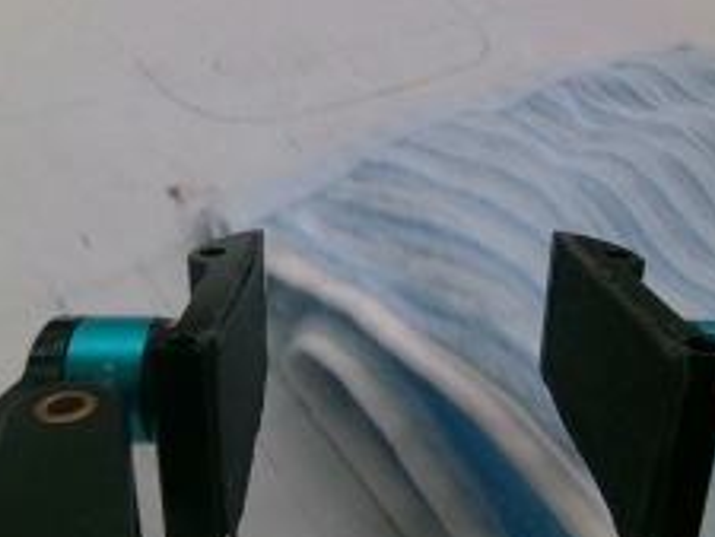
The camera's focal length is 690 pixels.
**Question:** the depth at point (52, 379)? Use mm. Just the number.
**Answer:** 73

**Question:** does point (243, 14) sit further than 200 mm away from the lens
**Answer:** Yes.

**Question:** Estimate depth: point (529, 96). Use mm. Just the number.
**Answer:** 244

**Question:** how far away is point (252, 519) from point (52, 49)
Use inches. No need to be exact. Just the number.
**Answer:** 6

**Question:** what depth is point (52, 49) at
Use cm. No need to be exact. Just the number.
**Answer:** 19

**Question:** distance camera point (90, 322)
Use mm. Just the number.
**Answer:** 79

